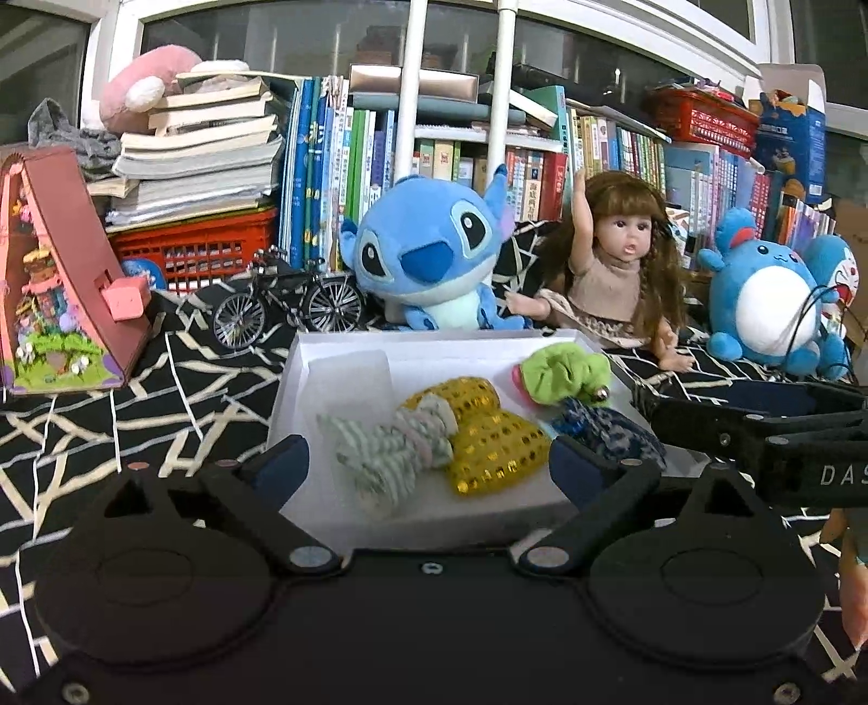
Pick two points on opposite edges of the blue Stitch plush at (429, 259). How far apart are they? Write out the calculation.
True size ~ 15.6 cm
Edge pixels: (419, 175), (438, 329)
Size in the image = sqrt((438 - 419)**2 + (329 - 175)**2) = 155 px
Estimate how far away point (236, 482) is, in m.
0.081
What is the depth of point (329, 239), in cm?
44.9
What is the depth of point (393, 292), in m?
0.388
